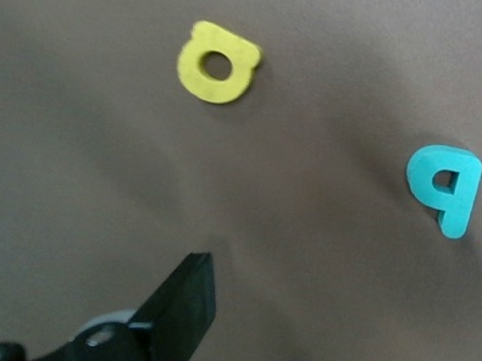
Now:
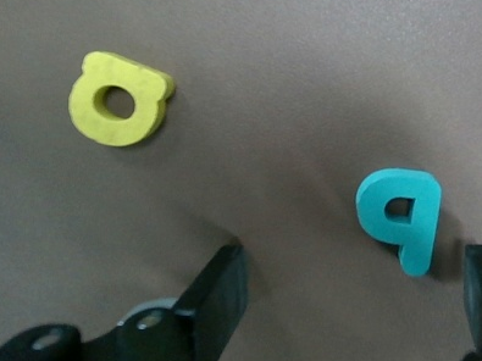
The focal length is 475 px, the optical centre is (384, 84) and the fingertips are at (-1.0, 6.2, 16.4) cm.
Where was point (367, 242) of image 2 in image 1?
[414, 204]
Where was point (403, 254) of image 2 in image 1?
[444, 218]
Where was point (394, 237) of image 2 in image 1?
[438, 203]
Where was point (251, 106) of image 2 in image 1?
[326, 80]
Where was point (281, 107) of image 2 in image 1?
[351, 83]
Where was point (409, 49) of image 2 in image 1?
[466, 43]
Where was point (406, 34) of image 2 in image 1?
[465, 31]
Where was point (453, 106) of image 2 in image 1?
out of view
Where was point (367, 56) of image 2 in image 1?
[429, 47]
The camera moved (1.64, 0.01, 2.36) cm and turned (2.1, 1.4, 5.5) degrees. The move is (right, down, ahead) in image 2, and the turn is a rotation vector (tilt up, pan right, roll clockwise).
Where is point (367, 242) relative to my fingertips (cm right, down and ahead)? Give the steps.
Same point in image 1: (414, 204)
Lens distortion: small
Without the rotation = (414, 204) rotated by (-2.1, -1.4, -5.5) degrees = (415, 220)
Shift in x = 415 - 367 = 48 px
Pixels from centre = 415 - 384 = 31 px
Depth = (focal length * move right - pixels from centre * move ahead) / shift = (475 * 1.64 - 31 * 2.36) / 48 = (779 - 73.16) / 48 = 705.84 / 48 = 14.7 cm
Right of the camera = (x - centre x) * depth / focal length = (367 - 384) * 14.7 / 475 = -0.5 cm
Down from the camera = (y - centre y) * depth / focal length = (242 - 84) * 14.7 / 475 = 4.9 cm
From the fingertips = (right, down, depth) - fingertips = (-0.5, 4.9, 14.7) - (-1.0, 6.2, 16.4) = (0.5, -1.3, -1.7) cm
Is that point where the fingertips would close? maybe
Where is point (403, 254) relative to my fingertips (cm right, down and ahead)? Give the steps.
Same point in image 1: (444, 218)
Lens distortion: small
Without the rotation = (444, 218) rotated by (-2.1, -1.4, -5.5) degrees = (446, 231)
Shift in x = 446 - 403 = 43 px
Pixels from centre = 446 - 384 = 62 px
Depth = (focal length * move right - pixels from centre * move ahead) / shift = (475 * 1.64 - 62 * 2.36) / 43 = (779 - 146.32) / 43 = 632.68 / 43 = 14.7 cm
Right of the camera = (x - centre x) * depth / focal length = (403 - 384) * 14.7 / 475 = 0.6 cm
Down from the camera = (y - centre y) * depth / focal length = (254 - 84) * 14.7 / 475 = 5.3 cm
From the fingertips = (right, down, depth) - fingertips = (0.6, 5.3, 14.7) - (-1.0, 6.2, 16.4) = (1.6, -0.9, -1.7) cm
Is that point where the fingertips would close? maybe
